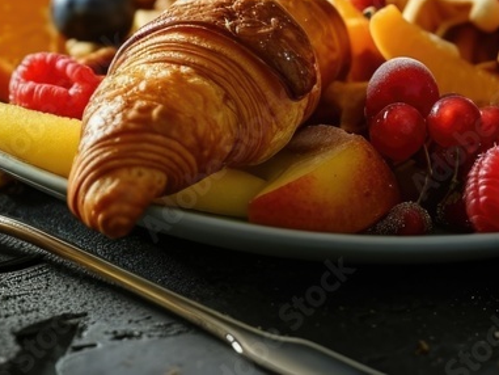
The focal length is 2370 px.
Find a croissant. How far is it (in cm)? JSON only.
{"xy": [203, 96], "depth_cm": 47.8}
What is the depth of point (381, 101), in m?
0.50
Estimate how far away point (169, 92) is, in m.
0.48
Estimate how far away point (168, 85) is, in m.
0.48
